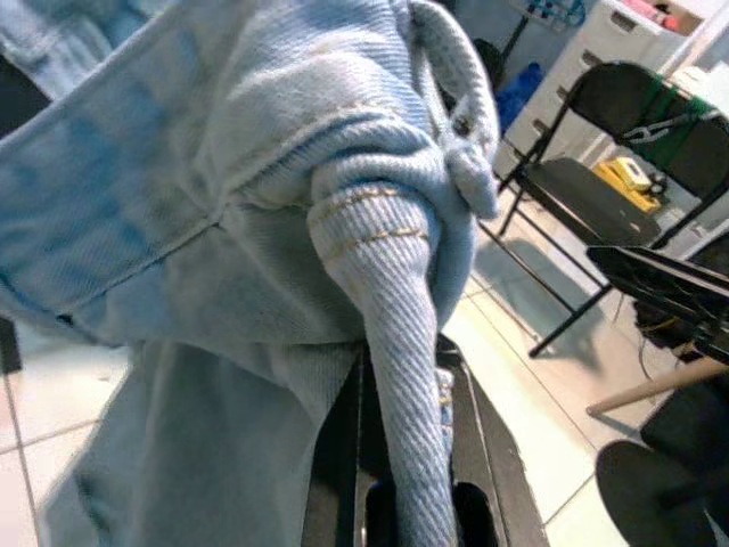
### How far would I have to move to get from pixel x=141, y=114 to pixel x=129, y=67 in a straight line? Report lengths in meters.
It comes to 0.012 meters.

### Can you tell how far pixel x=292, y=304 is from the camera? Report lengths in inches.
4.0 inches.

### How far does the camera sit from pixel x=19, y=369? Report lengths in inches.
Roughly 31.5 inches from the viewpoint.

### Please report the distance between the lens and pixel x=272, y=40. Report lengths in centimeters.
That's 9.2 centimeters.

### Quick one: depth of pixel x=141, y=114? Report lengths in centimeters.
Its depth is about 12.1 centimeters.

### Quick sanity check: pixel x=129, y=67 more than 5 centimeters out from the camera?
yep

